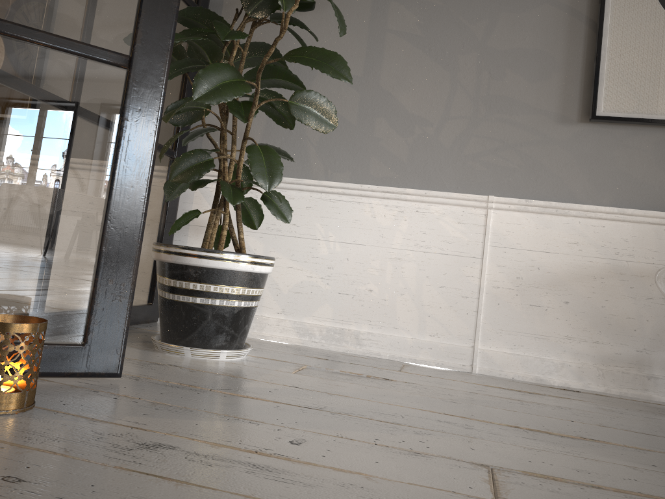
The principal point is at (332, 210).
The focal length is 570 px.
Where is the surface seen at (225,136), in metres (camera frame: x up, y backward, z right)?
(0.22, -1.69, -0.32)

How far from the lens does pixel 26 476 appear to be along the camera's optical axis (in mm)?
681

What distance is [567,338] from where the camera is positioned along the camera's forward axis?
1.89 metres

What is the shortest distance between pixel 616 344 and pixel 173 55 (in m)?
1.70

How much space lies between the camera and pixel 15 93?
1.10 meters

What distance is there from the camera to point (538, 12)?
2.04 meters

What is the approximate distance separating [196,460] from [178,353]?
2.56ft

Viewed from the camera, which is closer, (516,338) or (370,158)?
(516,338)

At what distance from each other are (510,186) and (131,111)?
4.29 ft

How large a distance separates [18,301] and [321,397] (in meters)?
0.65

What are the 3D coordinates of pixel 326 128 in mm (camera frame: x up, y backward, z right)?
(237, -1662, -16)

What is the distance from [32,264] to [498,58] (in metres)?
1.64

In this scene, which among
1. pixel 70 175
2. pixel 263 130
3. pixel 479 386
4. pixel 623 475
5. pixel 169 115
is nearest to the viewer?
pixel 623 475

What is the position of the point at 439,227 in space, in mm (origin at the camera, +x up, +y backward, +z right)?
(-59, -2019, 378)

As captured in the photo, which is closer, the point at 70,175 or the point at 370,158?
the point at 70,175

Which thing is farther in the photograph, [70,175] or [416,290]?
[416,290]

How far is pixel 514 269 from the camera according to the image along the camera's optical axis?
1950 mm

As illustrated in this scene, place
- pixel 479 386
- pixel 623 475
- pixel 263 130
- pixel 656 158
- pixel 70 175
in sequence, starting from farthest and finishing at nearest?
pixel 263 130 → pixel 656 158 → pixel 479 386 → pixel 70 175 → pixel 623 475

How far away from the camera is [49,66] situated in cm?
113

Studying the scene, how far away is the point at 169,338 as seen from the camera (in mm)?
1581

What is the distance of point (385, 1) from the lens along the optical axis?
217cm

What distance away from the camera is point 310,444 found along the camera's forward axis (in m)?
0.93

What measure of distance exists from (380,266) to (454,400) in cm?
69
